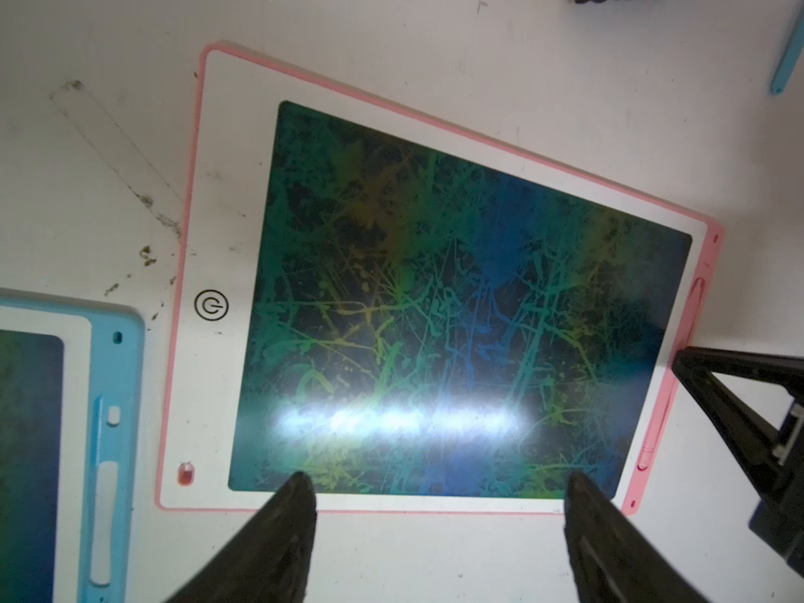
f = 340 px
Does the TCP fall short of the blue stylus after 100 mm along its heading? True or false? True
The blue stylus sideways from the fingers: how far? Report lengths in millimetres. right by 212
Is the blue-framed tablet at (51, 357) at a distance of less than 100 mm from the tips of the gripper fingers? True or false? False
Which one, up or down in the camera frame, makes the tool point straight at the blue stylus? up
